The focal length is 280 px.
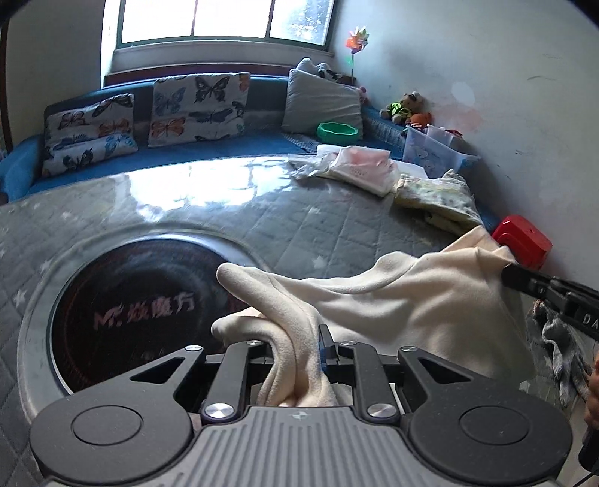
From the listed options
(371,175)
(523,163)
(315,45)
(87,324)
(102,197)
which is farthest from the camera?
(315,45)

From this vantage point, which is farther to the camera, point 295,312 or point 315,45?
point 315,45

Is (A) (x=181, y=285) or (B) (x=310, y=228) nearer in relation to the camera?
(A) (x=181, y=285)

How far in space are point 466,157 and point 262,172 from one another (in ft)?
4.243

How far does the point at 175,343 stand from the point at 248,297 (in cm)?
13.0

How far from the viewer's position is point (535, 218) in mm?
1106

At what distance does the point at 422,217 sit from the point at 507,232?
94.8cm

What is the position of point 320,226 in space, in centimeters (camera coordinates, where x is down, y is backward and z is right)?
(-5.4, -39.8, 2.8)

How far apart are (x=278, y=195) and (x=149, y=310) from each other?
27.5 cm

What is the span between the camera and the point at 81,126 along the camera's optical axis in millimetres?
1079

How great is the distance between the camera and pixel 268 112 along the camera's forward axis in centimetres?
170.1

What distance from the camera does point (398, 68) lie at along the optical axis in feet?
5.429

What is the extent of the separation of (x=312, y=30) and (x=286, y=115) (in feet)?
4.740

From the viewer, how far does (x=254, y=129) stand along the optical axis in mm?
1691

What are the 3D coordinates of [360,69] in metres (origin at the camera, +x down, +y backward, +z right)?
(-1.727, -1.988, 0.530)

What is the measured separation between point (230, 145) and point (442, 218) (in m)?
1.332

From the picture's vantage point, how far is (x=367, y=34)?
5.197 feet

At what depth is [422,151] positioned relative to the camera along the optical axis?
1439 mm

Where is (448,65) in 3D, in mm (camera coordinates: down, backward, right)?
(-1310, -1295, 975)

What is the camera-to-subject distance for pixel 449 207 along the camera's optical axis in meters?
0.438

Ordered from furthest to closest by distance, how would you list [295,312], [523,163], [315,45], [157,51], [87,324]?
[315,45] > [157,51] > [523,163] > [87,324] > [295,312]

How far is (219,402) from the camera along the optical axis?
0.063 metres

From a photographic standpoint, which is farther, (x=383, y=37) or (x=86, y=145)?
(x=383, y=37)
